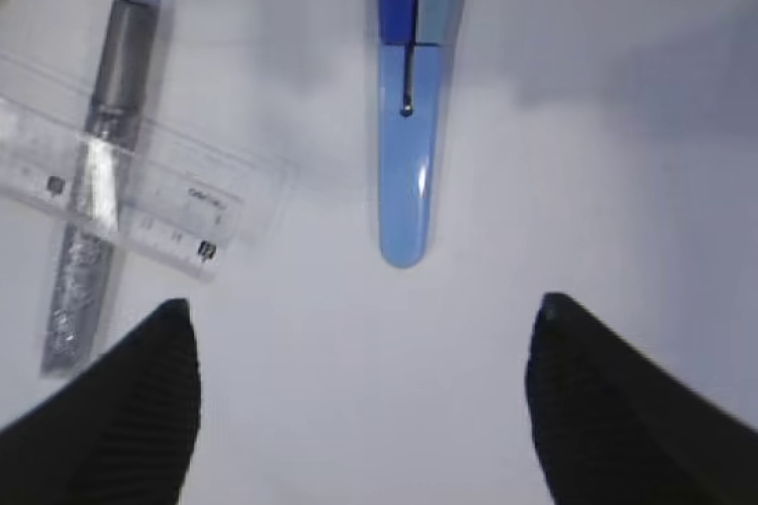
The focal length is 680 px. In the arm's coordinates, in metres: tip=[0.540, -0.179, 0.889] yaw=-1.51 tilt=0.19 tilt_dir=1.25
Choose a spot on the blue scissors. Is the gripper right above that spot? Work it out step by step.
Blue scissors: at (413, 72)
Where the gripper would land: (406, 157)
Gap right in the image ≈ 0.002 m
Gap up in the image ≈ 0.025 m
Image right, in the arm's axes = (cos(yaw), sin(yaw)) = (cos(-1.51), sin(-1.51)) = (0.061, -0.998)
Image up, in the arm's axes = (-sin(yaw), cos(yaw)) = (0.998, 0.061)
Move = gap right × image right + gap up × image up = 0.002 × (0.061, -0.998) + 0.025 × (0.998, 0.061) = (0.025, 0.000) m
New position = tip + move = (0.540, -0.179) + (0.025, 0.000) = (0.565, -0.179) m
Distance to move = √(0.025² + 0.000²) = 0.025 m
Lined up (within 0.02 m)? 0.025 ≥ 0.02, so no
